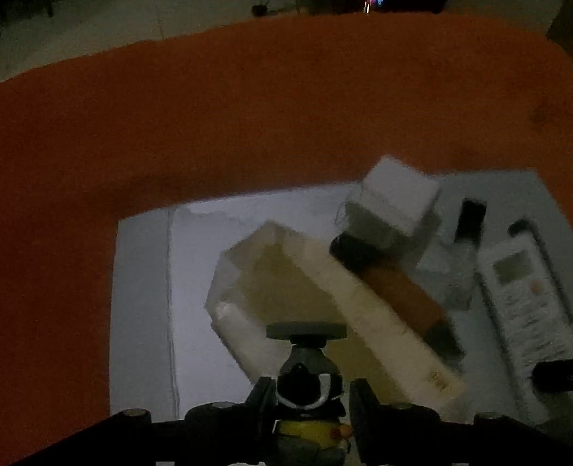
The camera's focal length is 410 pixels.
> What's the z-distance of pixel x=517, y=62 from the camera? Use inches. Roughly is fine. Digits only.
22
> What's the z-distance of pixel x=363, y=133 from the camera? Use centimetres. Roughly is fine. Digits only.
40
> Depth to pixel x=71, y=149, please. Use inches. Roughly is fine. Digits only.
14
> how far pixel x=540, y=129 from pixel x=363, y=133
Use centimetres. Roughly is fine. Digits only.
27
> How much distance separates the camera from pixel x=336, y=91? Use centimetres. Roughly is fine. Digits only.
44
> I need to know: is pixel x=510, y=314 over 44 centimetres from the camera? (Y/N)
N
